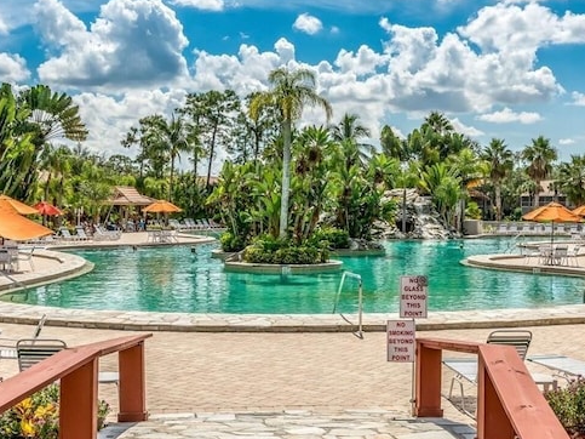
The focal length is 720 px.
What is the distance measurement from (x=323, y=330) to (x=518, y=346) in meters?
4.73

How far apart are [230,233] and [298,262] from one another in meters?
5.72

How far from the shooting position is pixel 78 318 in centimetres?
1262

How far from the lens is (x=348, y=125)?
5215 centimetres

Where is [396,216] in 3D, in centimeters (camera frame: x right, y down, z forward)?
(677, -20, 4645)

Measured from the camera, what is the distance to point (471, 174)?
51.7 m

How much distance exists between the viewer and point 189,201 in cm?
5720

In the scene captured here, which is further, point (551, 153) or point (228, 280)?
point (551, 153)

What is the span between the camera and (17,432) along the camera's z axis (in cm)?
534

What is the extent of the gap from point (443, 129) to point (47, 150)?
124ft

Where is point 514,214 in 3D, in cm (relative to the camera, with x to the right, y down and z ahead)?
(2168, -53, 6971)

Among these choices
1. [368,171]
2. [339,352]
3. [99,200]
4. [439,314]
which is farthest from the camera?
[99,200]

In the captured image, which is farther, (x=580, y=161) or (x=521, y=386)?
(x=580, y=161)

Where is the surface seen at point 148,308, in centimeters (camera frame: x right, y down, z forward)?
(-335, 206, 1674)

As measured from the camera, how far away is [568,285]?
2126cm

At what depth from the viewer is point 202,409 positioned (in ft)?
24.3

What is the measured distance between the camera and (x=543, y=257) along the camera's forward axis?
1008 inches

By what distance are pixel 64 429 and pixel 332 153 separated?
35.0 meters

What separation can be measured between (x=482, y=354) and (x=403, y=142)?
202ft

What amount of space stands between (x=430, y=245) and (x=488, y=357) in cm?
3584

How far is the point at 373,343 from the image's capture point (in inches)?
435

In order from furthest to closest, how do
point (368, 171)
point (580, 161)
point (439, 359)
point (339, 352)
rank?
point (580, 161)
point (368, 171)
point (339, 352)
point (439, 359)

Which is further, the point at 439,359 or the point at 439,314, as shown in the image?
the point at 439,314
